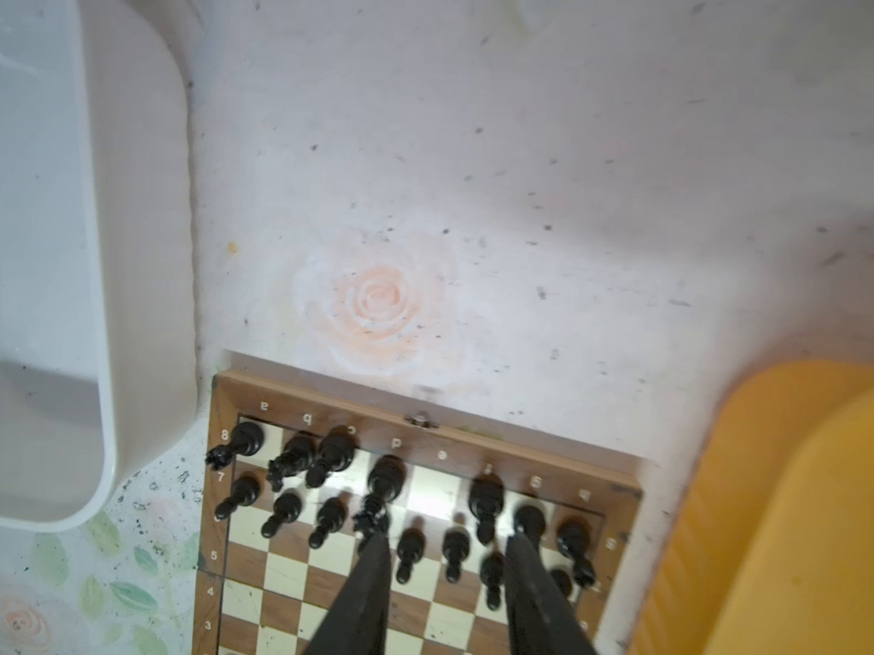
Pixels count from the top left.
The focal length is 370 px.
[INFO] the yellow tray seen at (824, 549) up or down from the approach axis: down
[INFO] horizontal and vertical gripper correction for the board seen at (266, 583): left: 109 millimetres / down: 136 millimetres
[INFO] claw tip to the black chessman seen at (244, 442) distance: 151 millimetres
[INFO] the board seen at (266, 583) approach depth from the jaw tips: 79 millimetres
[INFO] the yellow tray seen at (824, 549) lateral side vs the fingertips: right
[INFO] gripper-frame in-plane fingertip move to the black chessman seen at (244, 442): left: 108 millimetres / down: 46 millimetres
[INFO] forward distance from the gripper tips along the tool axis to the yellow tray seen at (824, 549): 64 millimetres
